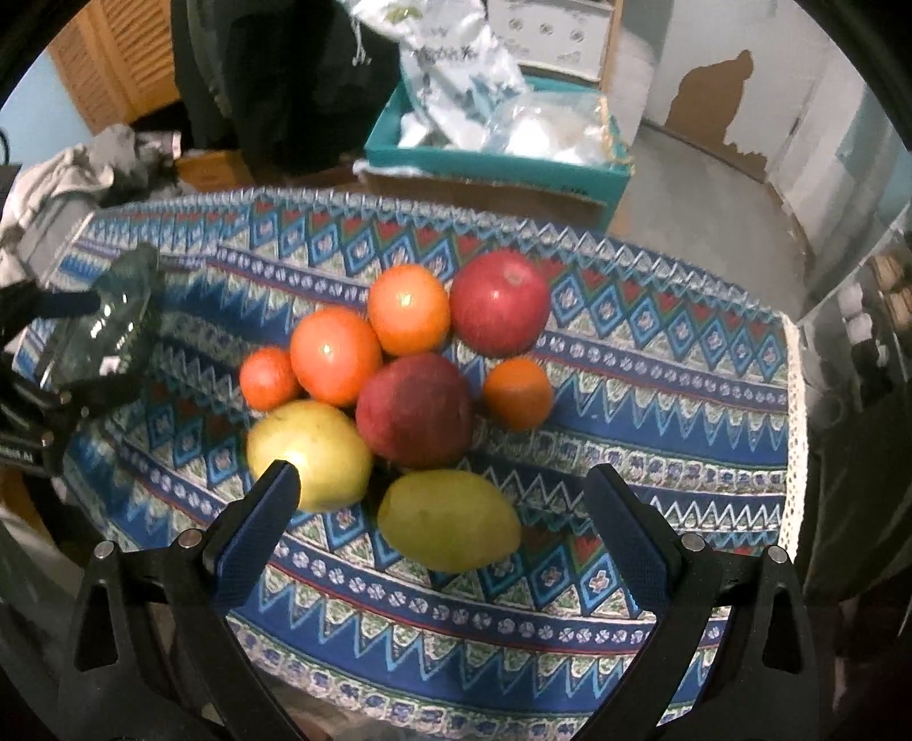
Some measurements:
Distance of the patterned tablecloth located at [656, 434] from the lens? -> 228 mm
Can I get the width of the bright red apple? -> 66 mm
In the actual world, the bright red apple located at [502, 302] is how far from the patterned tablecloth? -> 156 mm
